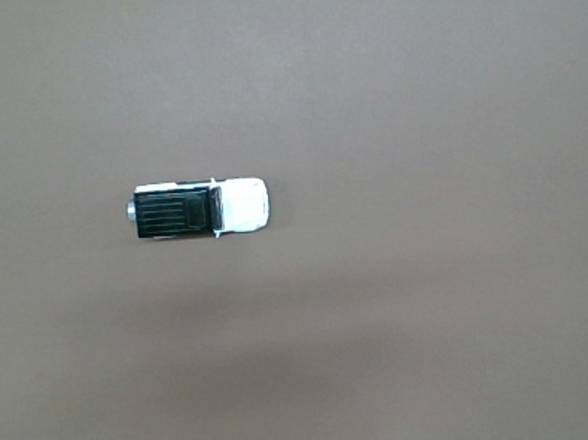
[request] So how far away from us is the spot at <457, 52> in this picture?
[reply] Roughly 57 centimeters
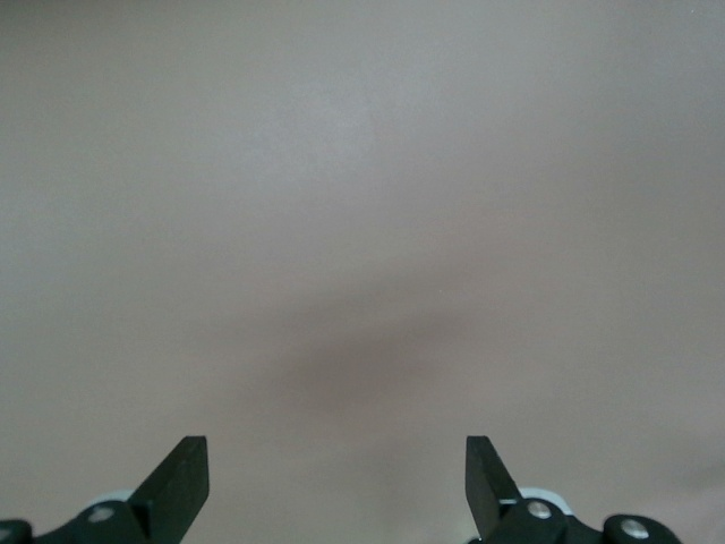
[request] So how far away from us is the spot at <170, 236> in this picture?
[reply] Roughly 56 centimeters
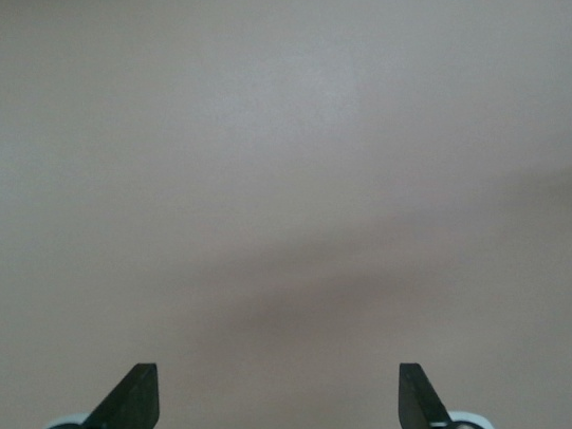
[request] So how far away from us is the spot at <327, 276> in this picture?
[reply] Roughly 58 centimeters
